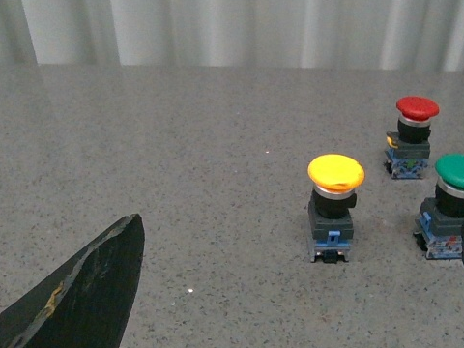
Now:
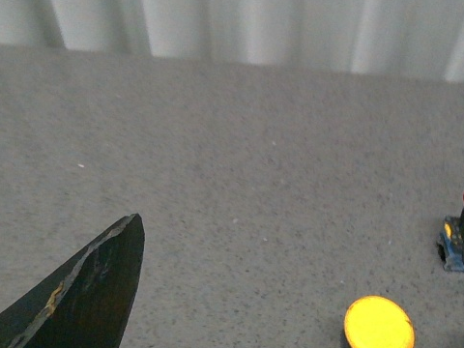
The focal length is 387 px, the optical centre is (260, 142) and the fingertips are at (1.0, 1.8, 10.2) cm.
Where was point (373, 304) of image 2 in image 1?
[330, 157]
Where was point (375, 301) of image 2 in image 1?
[332, 156]
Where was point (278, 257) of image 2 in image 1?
[250, 181]
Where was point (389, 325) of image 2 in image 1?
[343, 166]
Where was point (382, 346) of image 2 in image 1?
[339, 176]
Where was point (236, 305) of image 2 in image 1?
[215, 214]
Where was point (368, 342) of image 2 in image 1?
[328, 177]
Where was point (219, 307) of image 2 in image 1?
[200, 216]
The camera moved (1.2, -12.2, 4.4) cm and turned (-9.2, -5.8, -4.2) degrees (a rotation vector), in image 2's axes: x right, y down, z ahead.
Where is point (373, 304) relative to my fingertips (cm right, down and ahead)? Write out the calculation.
Match in image 1: (330, 157)
Lens distortion: small
Without the rotation = (330, 157) rotated by (9.2, 5.8, 4.2) degrees = (373, 101)
Disparity in y = 101 - 304 = -203 px
Pixels from centre = 101 - 142 = -41 px
Depth = (focal length × move down - pixels from centre × move ahead) / disparity = (387 × (-12.2) - (-41) × 4.4) / (-203) = (-4721.4 - (-180.4)) / (-203) = -4541 / (-203) = 22.4 cm
Right of the camera = (x - centre x) × depth / focal length = (373 - 260) × 22.4 / 387 = 6.5 cm
Down from the camera = (y - centre y) × depth / focal length = (304 - 142) × 22.4 / 387 = 9.4 cm
Offset = (right, down, depth) - fingertips = (6.5, 9.4, 22.4) - (1.0, 1.8, 10.2) = (5.5, 7.6, 12.2) cm
Is that point where the fingertips would close? no
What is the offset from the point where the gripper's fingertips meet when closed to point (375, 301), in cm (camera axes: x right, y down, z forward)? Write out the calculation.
Match in image 1: (332, 156)
Lens distortion: small
Without the rotation = (332, 156) rotated by (9.2, 5.8, 4.2) degrees = (375, 100)
Disparity in y = 100 - 301 = -201 px
Pixels from centre = 100 - 142 = -42 px
Depth = (focal length × move down - pixels from centre × move ahead) / disparity = (387 × (-12.2) - (-42) × 4.4) / (-201) = (-4721.4 - (-184.8)) / (-201) = -4536.6 / (-201) = 22.6 cm
Right of the camera = (x - centre x) × depth / focal length = (375 - 260) × 22.6 / 387 = 6.7 cm
Down from the camera = (y - centre y) × depth / focal length = (301 - 142) × 22.6 / 387 = 9.3 cm
Offset = (right, down, depth) - fingertips = (6.7, 9.3, 22.6) - (1.0, 1.8, 10.2) = (5.7, 7.5, 12.4) cm
Is that point where the fingertips would close? no
